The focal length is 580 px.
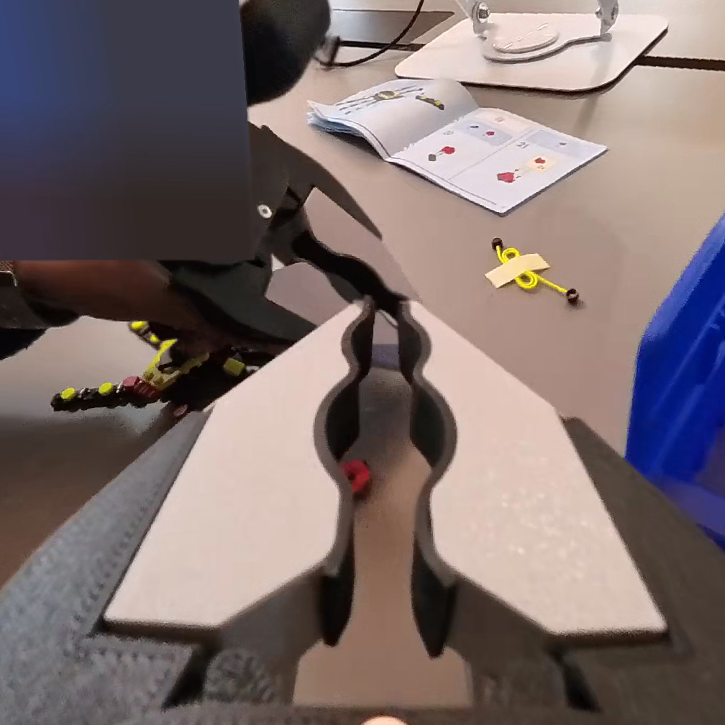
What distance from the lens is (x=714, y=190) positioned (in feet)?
1.116

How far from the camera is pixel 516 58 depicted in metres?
0.529

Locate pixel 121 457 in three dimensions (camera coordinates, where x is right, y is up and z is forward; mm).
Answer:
(-122, -48, 305)

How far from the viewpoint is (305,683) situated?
0.206 m

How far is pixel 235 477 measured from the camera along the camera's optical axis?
0.084 metres

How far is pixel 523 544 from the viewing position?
73 millimetres

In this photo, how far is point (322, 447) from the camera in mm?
90

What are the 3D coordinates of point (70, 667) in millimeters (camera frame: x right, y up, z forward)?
(-30, -31, 62)

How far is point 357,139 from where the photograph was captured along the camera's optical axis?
1.649 ft

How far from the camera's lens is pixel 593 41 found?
0.525 metres

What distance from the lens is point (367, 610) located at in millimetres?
219
